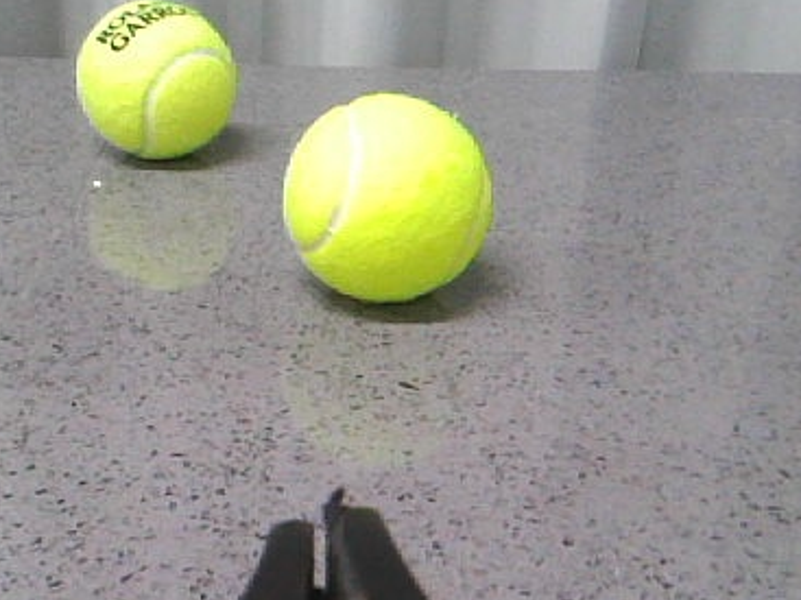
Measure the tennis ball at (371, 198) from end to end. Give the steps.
Actual span: about 6.4 cm
Edges: (284, 198), (492, 198)
Apparent span = 492 - 284 = 208 px
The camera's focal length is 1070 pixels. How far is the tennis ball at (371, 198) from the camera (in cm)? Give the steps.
Distance = focal length * actual span / apparent span = 1070 * 6.4 / 208 = 32.9 cm
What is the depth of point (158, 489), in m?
0.25
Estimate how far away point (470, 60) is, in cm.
64.3
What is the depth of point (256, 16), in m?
0.63
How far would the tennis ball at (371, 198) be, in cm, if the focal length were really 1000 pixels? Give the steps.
Distance = focal length * actual span / apparent span = 1000 * 6.4 / 208 = 30.8 cm
